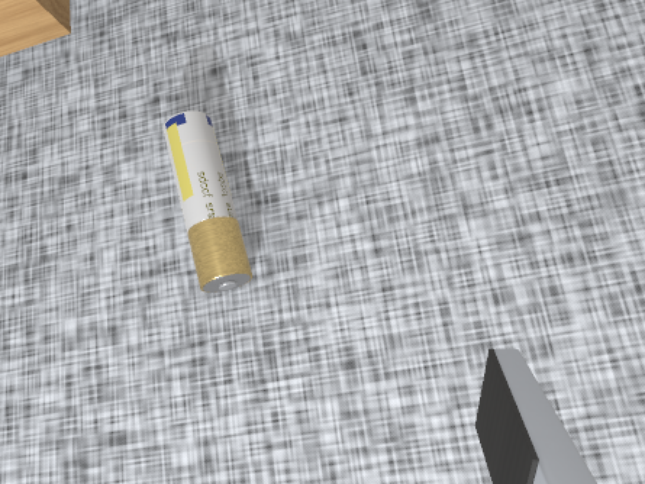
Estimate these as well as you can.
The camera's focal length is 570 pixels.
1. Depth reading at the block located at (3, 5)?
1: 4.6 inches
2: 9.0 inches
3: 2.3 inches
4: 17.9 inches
2: 9.0 inches
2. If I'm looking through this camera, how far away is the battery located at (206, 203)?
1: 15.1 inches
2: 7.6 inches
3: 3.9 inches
2: 7.6 inches
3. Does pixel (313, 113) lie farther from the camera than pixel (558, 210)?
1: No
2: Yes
2: Yes
